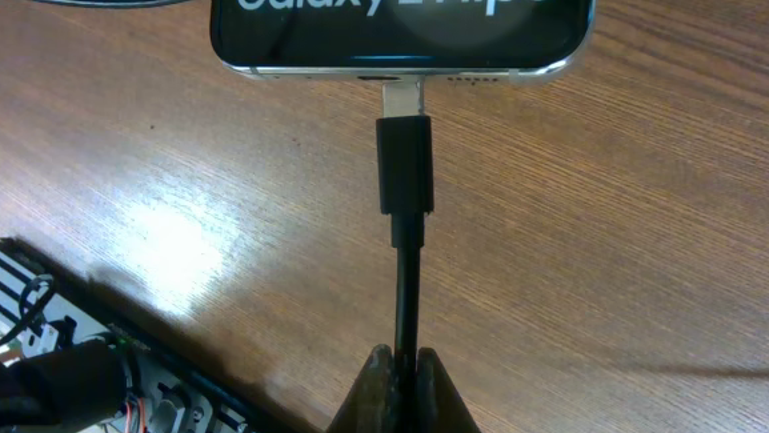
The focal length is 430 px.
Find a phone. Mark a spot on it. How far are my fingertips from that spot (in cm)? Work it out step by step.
Where the fingertips would meet: at (409, 368), depth ~ 9.5 cm
Phone: at (321, 24), depth ~ 7.8 cm
Ahead = object depth - fingertip depth = 7.8 - 9.5 = -1.7 cm
Right of the fingertips ~ -1.6 cm
Down from the fingertips ~ -6.8 cm
Straight-line distance = sqrt(ahead**2 + right**2 + down**2) = sqrt((-1.7)**2 + (-1.6)**2 + (-6.8)**2) = 7.2 cm
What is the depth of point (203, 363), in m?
0.351
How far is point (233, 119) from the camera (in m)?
0.342
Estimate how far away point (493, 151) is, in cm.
28.2
